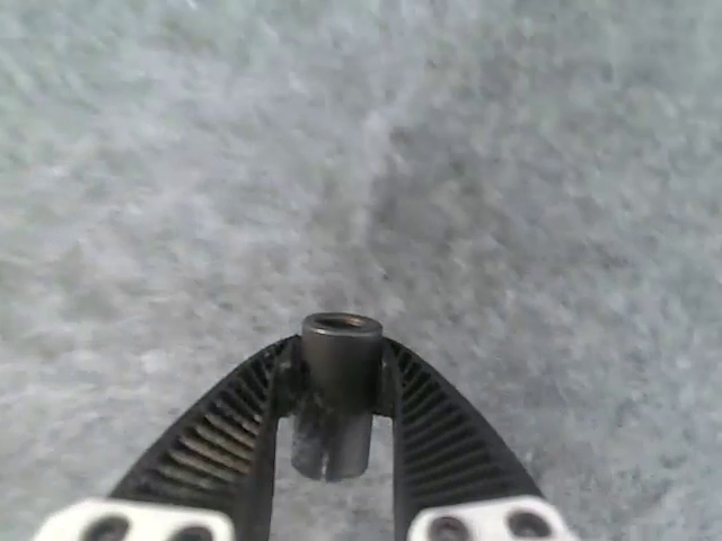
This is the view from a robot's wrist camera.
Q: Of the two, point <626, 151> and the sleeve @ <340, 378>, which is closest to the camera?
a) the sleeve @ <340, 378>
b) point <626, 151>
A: a)
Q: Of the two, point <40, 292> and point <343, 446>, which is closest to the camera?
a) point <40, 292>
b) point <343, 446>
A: b)
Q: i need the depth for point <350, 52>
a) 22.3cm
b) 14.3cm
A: b)
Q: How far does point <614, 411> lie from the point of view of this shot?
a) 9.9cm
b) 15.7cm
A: b)
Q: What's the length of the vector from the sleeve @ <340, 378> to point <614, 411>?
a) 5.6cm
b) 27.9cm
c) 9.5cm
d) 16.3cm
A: c)
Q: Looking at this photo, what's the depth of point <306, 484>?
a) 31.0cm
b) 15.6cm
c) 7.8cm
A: b)
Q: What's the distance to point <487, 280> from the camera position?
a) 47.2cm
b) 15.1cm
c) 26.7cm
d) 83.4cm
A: b)
